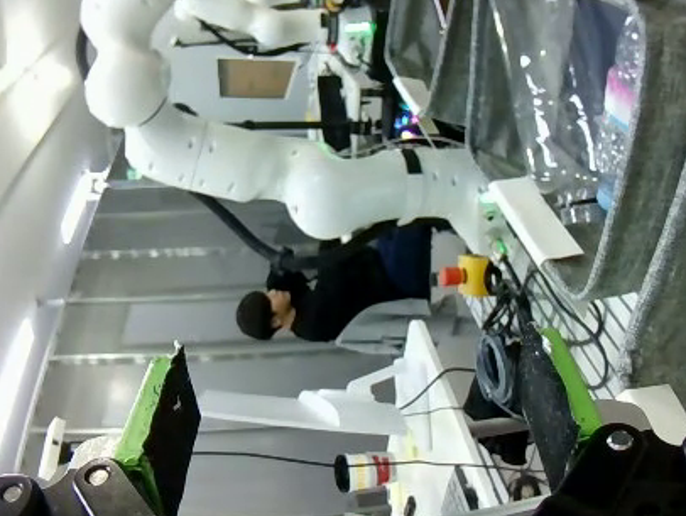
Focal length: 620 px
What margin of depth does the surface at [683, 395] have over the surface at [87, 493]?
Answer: About 22.4 cm further away.
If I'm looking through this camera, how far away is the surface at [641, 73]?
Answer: Looks like 30.2 cm.
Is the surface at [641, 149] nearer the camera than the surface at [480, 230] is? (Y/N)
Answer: Y.
